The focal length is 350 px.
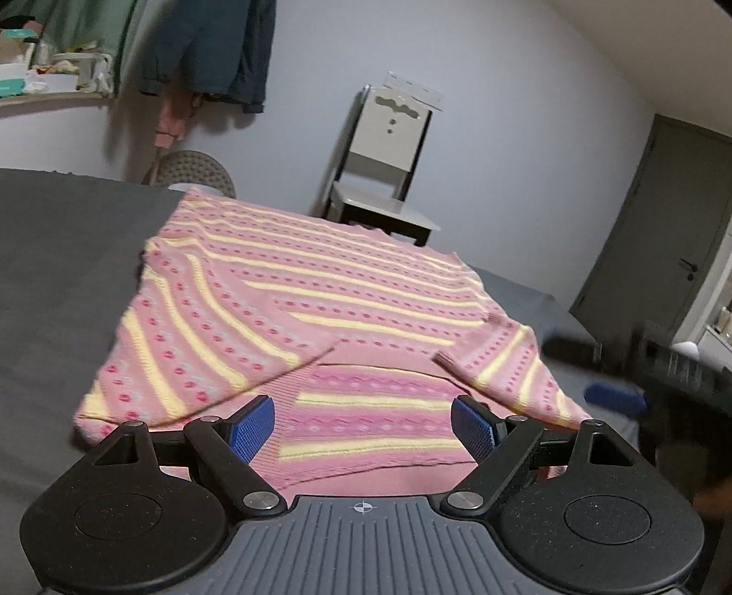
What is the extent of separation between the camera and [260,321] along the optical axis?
30.0cm

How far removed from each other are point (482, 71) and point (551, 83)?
0.51 metres

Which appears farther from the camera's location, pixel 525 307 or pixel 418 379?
pixel 525 307

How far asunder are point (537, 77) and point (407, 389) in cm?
214.1

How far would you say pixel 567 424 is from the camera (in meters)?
0.30

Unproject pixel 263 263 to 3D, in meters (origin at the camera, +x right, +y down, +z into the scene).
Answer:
(-0.122, -0.041, 0.405)

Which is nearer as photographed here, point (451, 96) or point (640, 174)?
point (451, 96)

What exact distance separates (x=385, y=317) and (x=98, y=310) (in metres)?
0.29

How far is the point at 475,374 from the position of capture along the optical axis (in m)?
0.33

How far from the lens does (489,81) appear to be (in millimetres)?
1568

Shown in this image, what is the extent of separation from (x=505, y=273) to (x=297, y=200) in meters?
1.38

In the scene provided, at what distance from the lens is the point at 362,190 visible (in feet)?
5.18

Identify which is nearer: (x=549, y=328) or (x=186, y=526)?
(x=186, y=526)

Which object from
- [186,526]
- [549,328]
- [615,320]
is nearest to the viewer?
[186,526]

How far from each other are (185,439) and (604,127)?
107.03 inches

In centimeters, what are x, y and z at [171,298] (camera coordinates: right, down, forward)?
(-16.6, -0.1, 26.7)

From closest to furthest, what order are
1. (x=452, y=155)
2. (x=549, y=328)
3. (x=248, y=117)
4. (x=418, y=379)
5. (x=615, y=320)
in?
(x=418, y=379) < (x=549, y=328) < (x=248, y=117) < (x=452, y=155) < (x=615, y=320)

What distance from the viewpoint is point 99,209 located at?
37.4 cm

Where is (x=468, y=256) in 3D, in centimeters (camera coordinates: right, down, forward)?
(61.5, -25.3, 203.6)

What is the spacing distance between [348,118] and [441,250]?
90.3 cm

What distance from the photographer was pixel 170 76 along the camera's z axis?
860 mm

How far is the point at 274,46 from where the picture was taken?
4.192 feet

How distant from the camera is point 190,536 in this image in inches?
1.73
